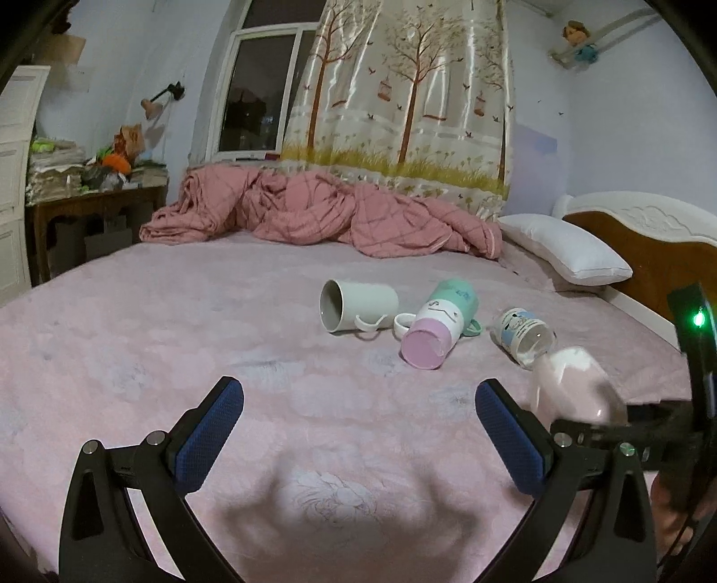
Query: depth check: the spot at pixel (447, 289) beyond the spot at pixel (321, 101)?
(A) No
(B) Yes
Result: A
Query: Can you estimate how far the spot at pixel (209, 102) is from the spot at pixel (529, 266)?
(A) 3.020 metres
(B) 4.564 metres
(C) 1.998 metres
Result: C
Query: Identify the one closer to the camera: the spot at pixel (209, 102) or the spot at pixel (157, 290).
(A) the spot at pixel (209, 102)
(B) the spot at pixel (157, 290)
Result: B
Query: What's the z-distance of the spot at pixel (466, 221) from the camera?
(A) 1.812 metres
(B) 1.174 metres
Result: B
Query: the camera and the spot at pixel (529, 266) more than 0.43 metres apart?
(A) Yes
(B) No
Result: A
